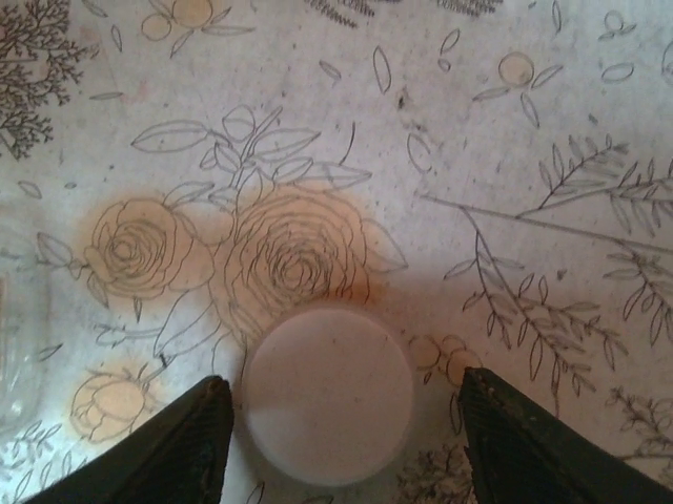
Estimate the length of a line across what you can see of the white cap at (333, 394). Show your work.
Actual span: about 3.7 cm
Edge pixels: (244, 394), (413, 394)
Span in pixels = 413 - 244 = 169 px
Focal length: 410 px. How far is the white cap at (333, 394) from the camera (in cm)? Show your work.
Distance = focal length * actual span / span in pixels = 410 * 3.7 / 169 = 9.0 cm
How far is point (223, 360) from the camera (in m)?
0.10
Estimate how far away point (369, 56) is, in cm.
10.8
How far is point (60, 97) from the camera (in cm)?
11.1
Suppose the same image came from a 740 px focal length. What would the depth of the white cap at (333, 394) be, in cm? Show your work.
Distance = focal length * actual span / span in pixels = 740 * 3.7 / 169 = 16.2 cm
